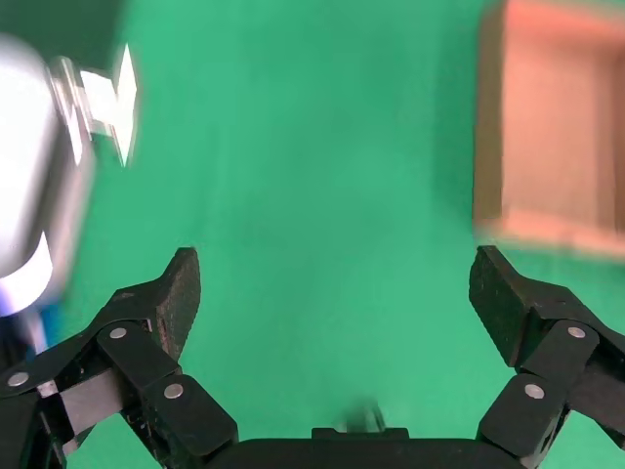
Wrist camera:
Question: Distance of the box at [567, 148] relative to the spot at [413, 244] (mm)?
Answer: 209 millimetres.

Question: Find which of the spot at [62, 367] and the spot at [413, 244] lies farther from the camera.
Answer: The spot at [413, 244].

Question: Guess how far the box at [567, 148] is from the lens. Give it in mm.
Answer: 443 millimetres.

Question: How do the spot at [553, 229] and the spot at [15, 423] compare, which is closer to the camera?
Answer: The spot at [15, 423].

Question: Next: the spot at [87, 138] or the spot at [152, 401], which is closer to the camera?
Answer: The spot at [152, 401].

Question: I'd like the distance from the camera to the spot at [536, 258]. Give it in mm.
Answer: 410 millimetres.

